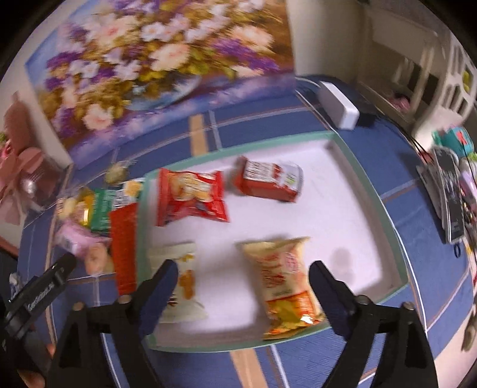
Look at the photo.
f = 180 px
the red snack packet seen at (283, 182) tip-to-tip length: 8.0 cm.
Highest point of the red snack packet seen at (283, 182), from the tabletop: 2.8 cm.
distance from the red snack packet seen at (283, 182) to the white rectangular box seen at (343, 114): 18.6 cm.
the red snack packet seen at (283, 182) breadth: 4.3 cm.
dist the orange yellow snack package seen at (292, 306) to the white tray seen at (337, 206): 13.8 cm.
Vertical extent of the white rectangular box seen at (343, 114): 4.8 cm.
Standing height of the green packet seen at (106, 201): 3.7 cm.
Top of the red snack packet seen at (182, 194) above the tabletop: 5.5 cm.
